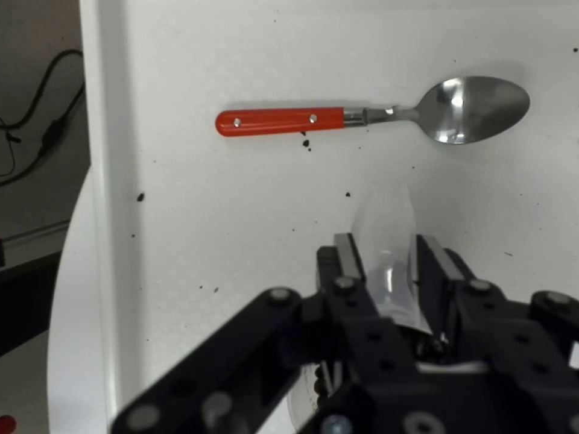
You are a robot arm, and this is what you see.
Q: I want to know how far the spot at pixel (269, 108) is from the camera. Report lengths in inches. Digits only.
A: 12.1
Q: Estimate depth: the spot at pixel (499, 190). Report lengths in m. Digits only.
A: 0.291
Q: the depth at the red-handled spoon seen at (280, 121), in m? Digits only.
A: 0.295
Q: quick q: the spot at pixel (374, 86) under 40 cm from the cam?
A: Yes
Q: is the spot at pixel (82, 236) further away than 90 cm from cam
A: No
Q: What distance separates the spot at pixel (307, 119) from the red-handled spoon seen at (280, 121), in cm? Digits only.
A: 1.8
